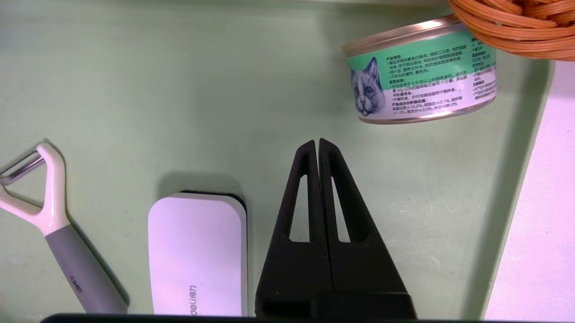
Query: Find the true width of the tin can.
Result: Around 1.5 inches, I'd say.
